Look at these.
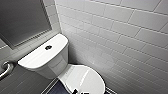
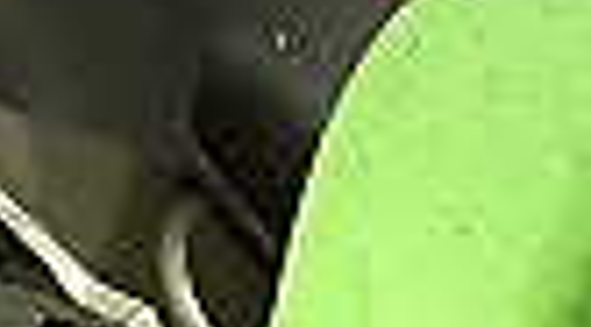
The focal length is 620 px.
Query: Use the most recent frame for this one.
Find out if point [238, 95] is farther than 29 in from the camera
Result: no
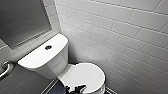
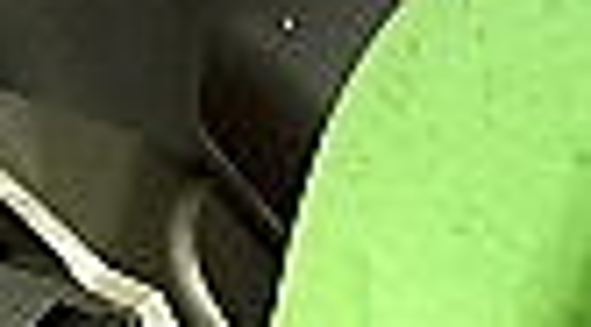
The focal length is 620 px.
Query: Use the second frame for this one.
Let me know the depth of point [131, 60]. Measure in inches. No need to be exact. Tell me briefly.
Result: In camera coordinates, point [131, 60] has a depth of 14 in.
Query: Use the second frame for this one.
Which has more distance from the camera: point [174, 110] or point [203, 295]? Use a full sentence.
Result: Of point [203, 295] and point [174, 110], the one sitting further away is point [174, 110].
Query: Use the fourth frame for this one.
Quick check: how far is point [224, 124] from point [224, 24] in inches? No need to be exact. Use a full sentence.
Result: Taking depth into account, point [224, 124] and point [224, 24] are 2 in apart.
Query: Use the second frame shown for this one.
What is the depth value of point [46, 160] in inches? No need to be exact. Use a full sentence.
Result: From where the picture was taken, point [46, 160] is about 10 in away.
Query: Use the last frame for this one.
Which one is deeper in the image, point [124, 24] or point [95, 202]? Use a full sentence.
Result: Comparing point [95, 202] with point [124, 24], the object at greater depth is point [124, 24].
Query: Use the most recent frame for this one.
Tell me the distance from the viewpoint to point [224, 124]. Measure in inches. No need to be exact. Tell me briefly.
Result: The scene depth at point [224, 124] is 11 in.
